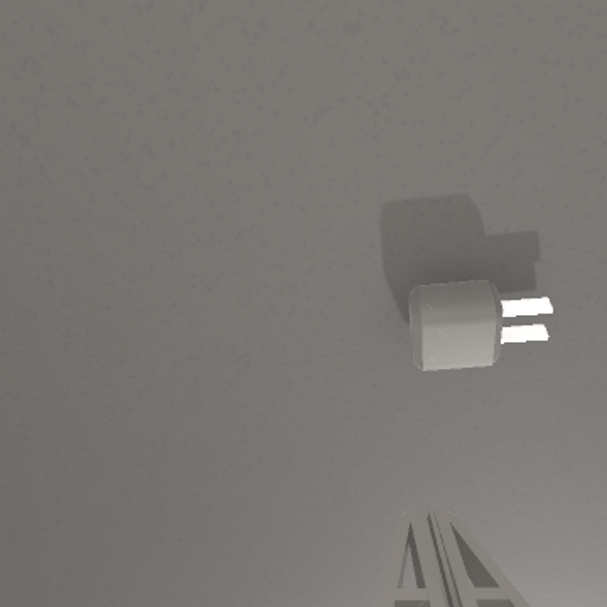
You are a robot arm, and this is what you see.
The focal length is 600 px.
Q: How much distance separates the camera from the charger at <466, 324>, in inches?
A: About 7.8 in.
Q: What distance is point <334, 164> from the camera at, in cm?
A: Maybe 18.4 cm.
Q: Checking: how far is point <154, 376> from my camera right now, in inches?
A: Approximately 9.9 in.
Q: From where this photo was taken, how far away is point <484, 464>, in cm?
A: I'd estimate 28.3 cm.
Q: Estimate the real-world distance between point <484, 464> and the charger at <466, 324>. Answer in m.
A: Straight line: 0.115 m.
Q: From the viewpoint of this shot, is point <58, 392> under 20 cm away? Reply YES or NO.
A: NO
